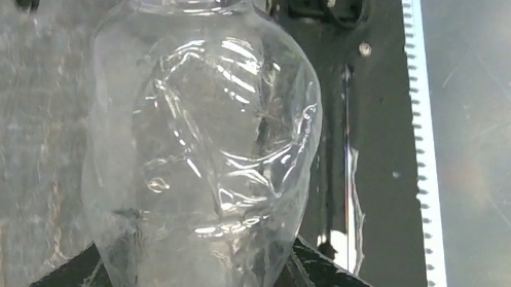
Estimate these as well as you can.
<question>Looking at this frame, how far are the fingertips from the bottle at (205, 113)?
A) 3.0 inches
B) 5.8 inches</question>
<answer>A)</answer>
